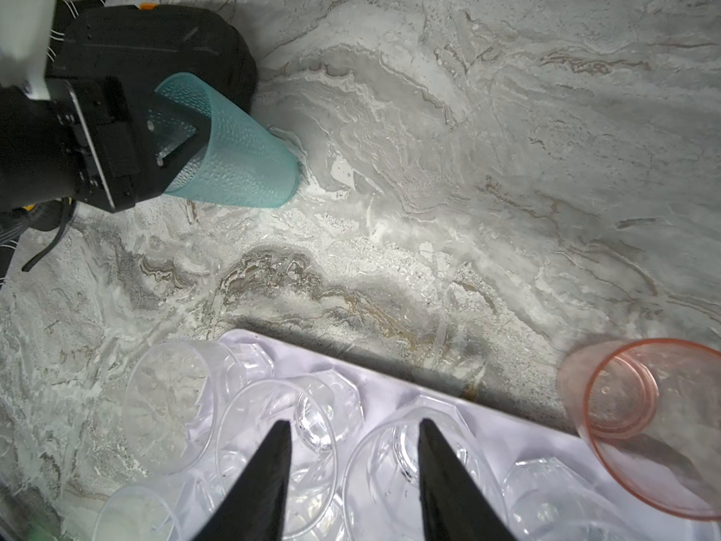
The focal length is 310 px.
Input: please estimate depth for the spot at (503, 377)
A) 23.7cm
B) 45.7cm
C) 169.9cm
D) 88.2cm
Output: A)
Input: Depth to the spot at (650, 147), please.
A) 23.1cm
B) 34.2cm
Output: A)
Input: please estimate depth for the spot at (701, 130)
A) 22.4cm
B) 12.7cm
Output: A)
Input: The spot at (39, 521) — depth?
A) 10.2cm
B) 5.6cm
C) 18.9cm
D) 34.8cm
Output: D)
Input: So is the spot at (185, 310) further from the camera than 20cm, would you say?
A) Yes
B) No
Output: A)
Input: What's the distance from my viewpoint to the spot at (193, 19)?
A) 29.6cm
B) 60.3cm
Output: A)
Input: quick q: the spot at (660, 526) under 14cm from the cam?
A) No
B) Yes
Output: A)
